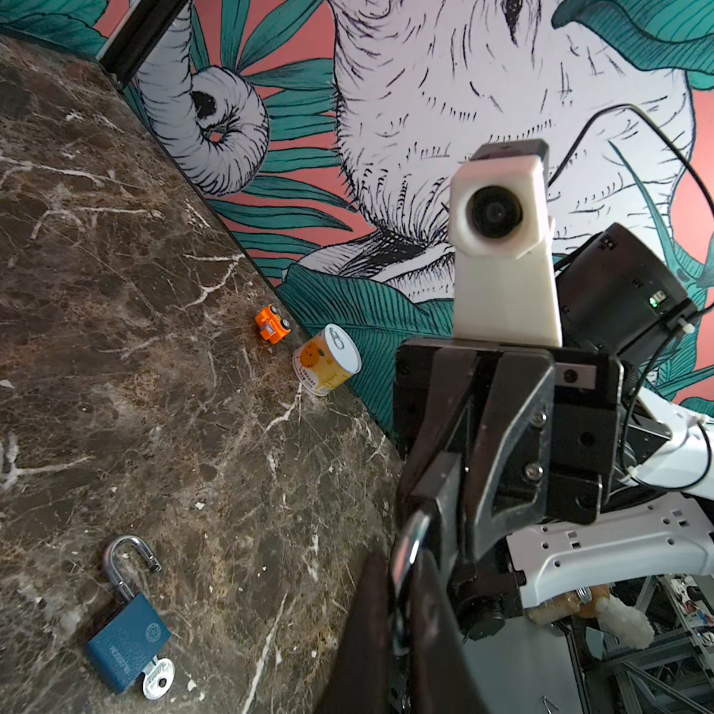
(1) In the gripper's camera frame: up or down to point at the blue padlock at 125,645?
Solution: down
(2) What's the horizontal offset of the can at 328,360 from the tool tip in this view? Round it. Spell it out.
Solution: left three inches
(3) Camera view: the blue padlock at 125,645 left or right of the gripper?
Solution: left
(4) Along the approach direction, how far is the can at 328,360 past the fingertips? Round it. Spell it out.
Solution: sixteen inches
(5) Robot self-check: advance 7.6 inches in gripper direction; still short of the blue padlock at 125,645? Write 1 for yes and 0 for no.
Solution: 0
